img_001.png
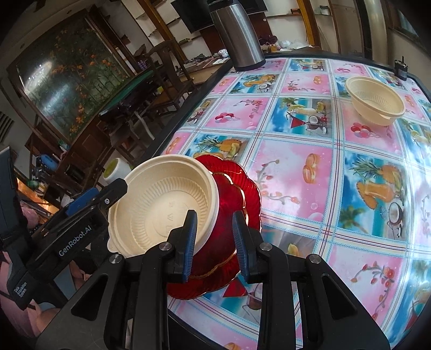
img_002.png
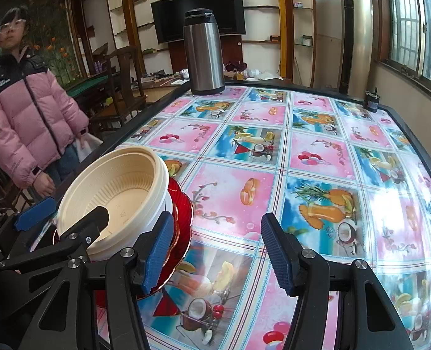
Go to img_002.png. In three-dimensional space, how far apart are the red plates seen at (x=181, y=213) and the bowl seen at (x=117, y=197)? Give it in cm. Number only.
9.6
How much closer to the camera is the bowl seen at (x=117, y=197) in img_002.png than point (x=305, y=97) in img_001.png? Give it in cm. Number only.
7.2
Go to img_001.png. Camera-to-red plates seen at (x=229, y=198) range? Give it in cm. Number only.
19.7
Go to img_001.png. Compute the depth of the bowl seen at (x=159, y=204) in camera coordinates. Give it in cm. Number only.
20.1
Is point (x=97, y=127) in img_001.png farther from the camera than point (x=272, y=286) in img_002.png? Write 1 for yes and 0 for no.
1
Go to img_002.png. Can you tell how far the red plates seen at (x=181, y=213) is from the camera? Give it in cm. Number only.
21.1
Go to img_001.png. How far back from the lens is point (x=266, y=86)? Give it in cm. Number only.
38.4
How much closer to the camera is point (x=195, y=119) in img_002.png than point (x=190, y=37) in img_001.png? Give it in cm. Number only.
154.5
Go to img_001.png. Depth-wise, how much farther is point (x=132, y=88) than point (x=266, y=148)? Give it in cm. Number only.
114.1
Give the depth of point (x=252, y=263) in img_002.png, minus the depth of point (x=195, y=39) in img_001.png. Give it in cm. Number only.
-184.1
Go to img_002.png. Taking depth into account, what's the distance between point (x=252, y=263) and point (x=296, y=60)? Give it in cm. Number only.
240.1
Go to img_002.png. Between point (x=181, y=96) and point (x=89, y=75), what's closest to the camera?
point (x=181, y=96)
